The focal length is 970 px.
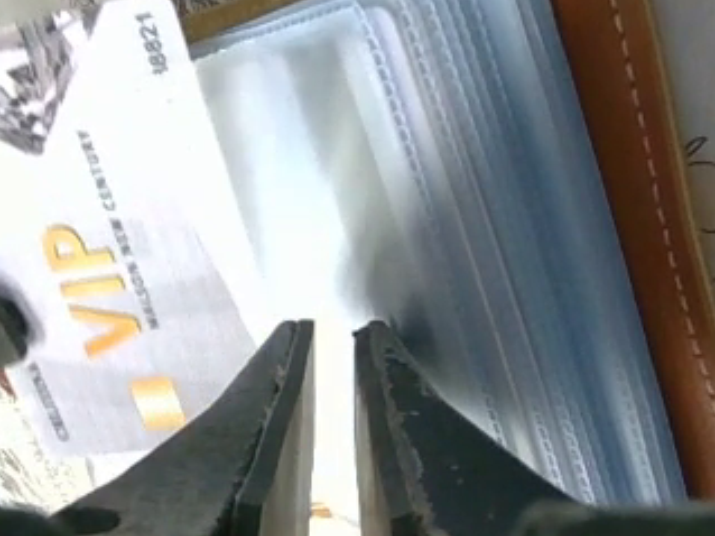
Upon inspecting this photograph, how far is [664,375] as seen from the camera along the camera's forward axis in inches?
4.99

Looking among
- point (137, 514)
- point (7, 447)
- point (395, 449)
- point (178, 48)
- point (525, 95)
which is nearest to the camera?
point (137, 514)

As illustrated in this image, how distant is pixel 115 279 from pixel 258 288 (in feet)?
0.082

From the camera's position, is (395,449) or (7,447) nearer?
(395,449)

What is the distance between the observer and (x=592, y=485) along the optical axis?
0.133 m

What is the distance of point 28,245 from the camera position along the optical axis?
16.8 cm

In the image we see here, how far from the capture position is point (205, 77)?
0.508 ft

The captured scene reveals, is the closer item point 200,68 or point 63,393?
point 200,68

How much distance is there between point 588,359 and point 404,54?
0.046 m

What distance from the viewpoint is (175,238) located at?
159 millimetres

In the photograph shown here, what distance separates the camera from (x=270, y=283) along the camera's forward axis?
0.167 meters

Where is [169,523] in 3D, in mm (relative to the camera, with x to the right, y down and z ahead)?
(-14, 19, 73)

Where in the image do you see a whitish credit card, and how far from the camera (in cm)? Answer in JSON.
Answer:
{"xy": [75, 229], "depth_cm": 16.3}

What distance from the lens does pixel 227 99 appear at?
0.504 feet

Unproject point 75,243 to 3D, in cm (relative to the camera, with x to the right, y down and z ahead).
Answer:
(-4.8, -0.4, 16.4)

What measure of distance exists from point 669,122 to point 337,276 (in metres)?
0.057

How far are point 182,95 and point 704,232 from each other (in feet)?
0.252

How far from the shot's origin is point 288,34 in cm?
13.5

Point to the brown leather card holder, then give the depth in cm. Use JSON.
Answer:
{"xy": [646, 117], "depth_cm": 11.5}
